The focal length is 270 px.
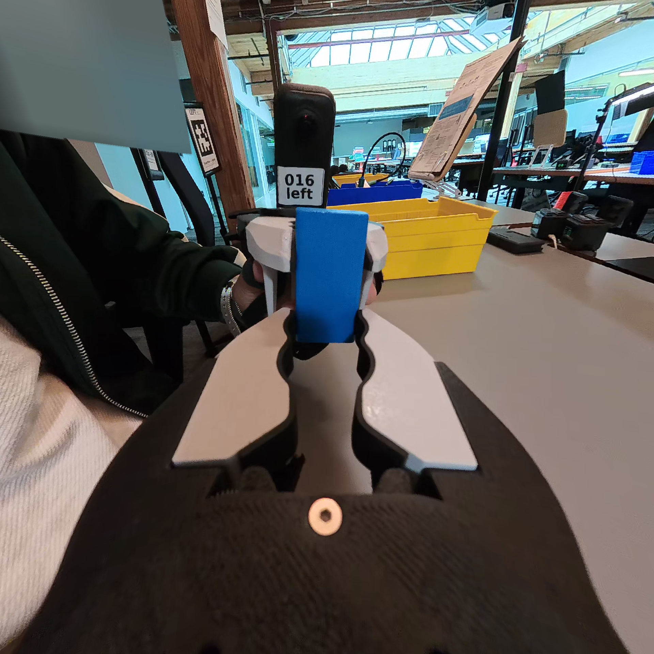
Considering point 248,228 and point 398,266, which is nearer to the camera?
point 248,228

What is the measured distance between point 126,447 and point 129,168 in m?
4.572

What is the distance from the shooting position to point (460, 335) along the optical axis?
32.7 centimetres

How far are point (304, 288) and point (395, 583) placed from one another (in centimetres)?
10.1

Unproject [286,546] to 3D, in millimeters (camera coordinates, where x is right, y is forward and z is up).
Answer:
(-7, 47, -37)

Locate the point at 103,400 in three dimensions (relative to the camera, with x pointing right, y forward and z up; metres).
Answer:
(-0.198, 0.243, -0.065)

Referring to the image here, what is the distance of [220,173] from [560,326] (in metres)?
1.847

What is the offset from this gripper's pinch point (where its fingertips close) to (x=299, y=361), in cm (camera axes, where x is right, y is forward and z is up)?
(-3.1, 16.2, -4.6)

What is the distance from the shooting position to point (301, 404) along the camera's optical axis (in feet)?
0.829

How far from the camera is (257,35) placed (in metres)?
4.755

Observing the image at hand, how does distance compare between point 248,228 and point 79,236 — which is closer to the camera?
point 248,228

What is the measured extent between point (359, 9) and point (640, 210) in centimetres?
522.1

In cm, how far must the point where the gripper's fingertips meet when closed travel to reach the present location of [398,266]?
35.8

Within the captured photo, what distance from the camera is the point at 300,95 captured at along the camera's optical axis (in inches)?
7.45

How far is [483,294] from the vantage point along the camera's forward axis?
413mm

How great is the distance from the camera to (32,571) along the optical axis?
0.155m

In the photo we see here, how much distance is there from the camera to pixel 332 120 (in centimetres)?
20.2

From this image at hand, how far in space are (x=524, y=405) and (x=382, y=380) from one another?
21.6cm

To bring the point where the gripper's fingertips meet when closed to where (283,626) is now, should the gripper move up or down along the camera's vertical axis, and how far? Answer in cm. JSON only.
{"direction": "down", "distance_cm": 4.9}

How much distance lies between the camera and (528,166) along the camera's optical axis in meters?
2.391

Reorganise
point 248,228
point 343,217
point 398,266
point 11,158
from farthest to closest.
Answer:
point 398,266, point 11,158, point 248,228, point 343,217

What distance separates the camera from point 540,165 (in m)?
2.162

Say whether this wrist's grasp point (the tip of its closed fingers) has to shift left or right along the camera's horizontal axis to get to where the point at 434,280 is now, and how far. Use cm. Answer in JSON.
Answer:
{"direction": "right", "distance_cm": 18.4}

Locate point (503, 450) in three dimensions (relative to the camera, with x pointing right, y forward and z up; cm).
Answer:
(4.3, 6.7, -3.0)

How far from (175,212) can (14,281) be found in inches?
177.83

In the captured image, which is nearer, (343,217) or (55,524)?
(343,217)

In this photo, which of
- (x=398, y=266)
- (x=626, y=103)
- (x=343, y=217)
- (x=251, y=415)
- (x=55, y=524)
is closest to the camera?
(x=251, y=415)
